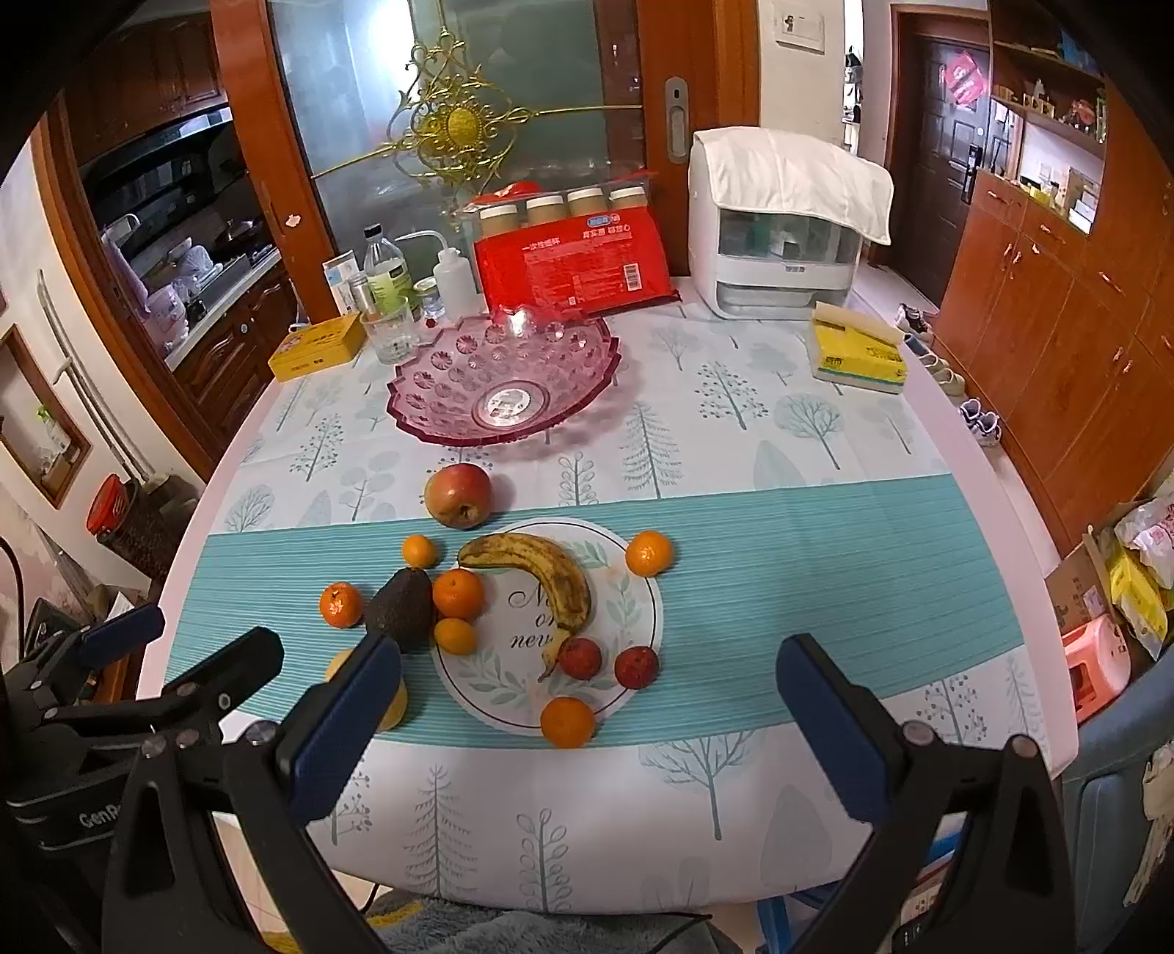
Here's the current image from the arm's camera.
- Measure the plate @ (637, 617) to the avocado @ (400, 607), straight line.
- 19.9 centimeters
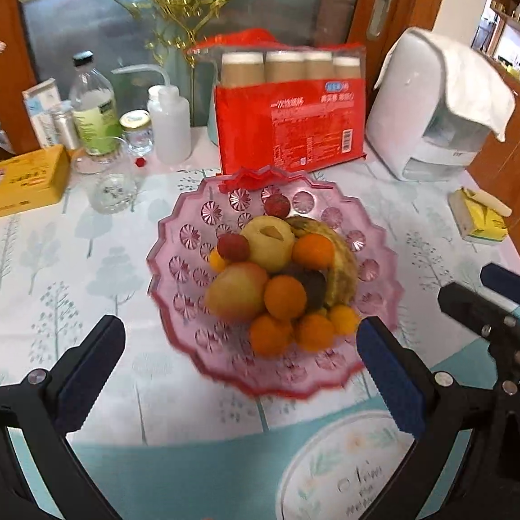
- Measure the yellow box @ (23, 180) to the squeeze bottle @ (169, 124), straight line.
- 26.2 centimeters
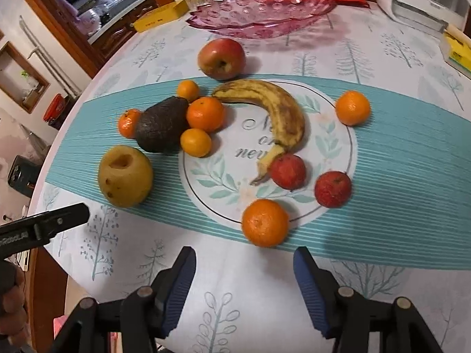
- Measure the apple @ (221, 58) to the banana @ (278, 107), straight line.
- 11.3 centimeters
